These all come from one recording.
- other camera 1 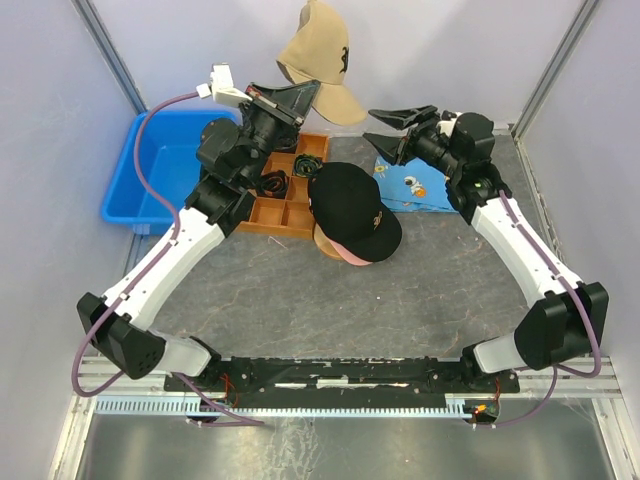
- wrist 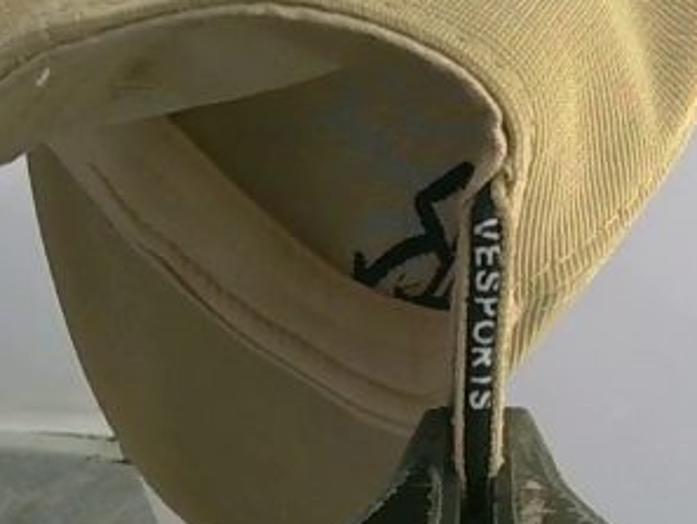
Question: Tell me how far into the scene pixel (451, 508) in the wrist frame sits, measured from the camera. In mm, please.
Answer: 100 mm

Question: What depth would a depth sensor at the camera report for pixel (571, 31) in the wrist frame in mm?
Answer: 131 mm

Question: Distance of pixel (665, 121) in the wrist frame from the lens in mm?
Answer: 148 mm

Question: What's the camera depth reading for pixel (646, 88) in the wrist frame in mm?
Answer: 146 mm

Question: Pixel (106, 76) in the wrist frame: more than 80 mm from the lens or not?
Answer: yes

